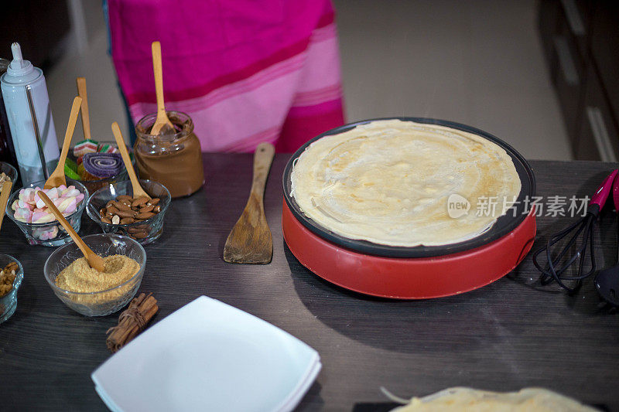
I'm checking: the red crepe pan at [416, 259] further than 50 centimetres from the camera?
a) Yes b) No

a

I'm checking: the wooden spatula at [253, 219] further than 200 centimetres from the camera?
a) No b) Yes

a

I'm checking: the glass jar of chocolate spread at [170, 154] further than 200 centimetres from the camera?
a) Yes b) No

b

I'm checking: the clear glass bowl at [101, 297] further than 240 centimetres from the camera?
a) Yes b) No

b

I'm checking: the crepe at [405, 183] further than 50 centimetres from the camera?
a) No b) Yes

b

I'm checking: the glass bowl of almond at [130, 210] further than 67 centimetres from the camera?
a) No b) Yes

b

